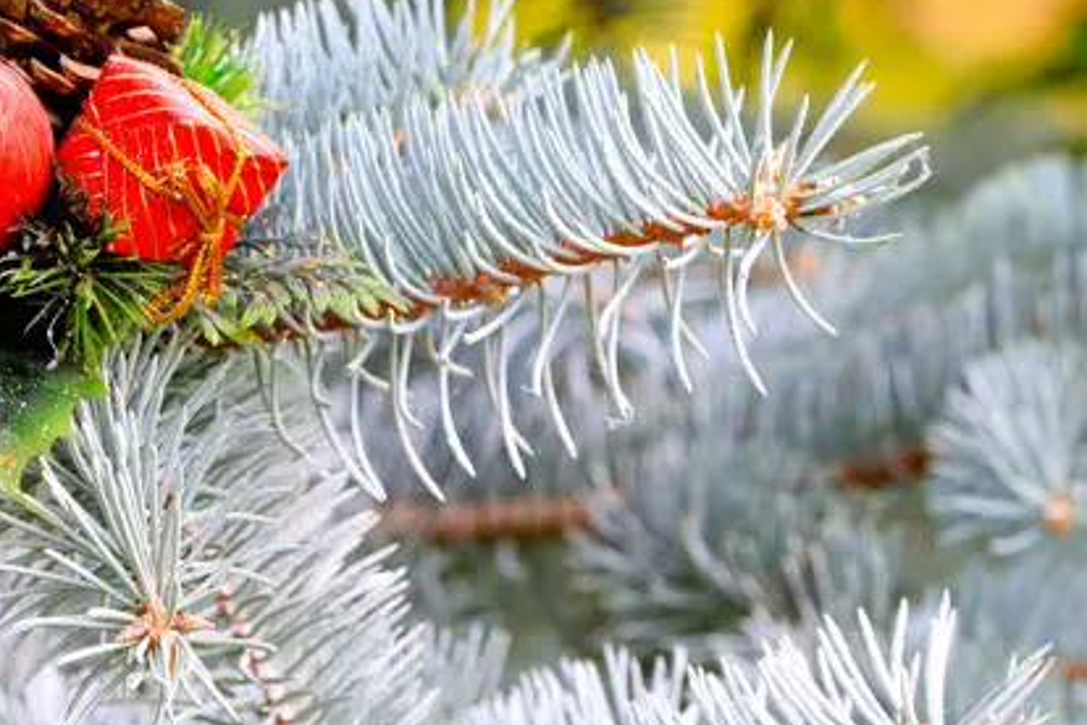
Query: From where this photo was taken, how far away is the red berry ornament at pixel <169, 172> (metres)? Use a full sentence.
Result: The red berry ornament at pixel <169, 172> sits 0.277 meters from the camera.
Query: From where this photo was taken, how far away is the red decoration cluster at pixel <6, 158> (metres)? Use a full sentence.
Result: The red decoration cluster at pixel <6, 158> sits 0.276 meters from the camera.
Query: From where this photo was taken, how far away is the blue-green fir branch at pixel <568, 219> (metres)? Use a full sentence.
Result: The blue-green fir branch at pixel <568, 219> sits 0.283 meters from the camera.
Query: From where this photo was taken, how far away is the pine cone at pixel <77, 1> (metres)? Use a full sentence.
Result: The pine cone at pixel <77, 1> sits 0.300 meters from the camera.
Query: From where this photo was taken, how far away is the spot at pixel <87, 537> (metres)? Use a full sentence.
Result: The spot at pixel <87, 537> sits 0.285 meters from the camera.
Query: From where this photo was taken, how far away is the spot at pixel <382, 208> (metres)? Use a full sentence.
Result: The spot at pixel <382, 208> sits 0.296 meters from the camera.
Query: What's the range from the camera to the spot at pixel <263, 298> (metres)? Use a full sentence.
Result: The camera is separated from the spot at pixel <263, 298> by 0.283 meters.
